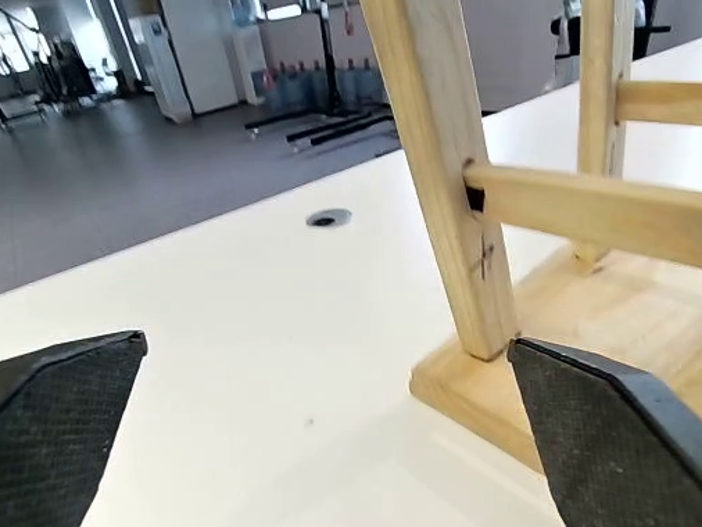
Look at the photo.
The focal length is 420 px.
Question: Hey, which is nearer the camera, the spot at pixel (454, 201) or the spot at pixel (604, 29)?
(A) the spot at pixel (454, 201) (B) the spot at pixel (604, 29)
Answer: (A) the spot at pixel (454, 201)

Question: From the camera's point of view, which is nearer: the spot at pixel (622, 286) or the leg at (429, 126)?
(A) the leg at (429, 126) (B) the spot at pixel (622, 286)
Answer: (A) the leg at (429, 126)

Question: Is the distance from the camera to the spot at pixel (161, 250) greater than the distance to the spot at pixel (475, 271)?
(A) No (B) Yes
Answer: (B) Yes

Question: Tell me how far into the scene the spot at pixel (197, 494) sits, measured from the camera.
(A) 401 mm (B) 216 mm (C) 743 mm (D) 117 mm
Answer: (B) 216 mm

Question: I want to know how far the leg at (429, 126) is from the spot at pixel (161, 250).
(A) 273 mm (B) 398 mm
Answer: (B) 398 mm

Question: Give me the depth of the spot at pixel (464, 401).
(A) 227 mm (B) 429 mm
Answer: (A) 227 mm

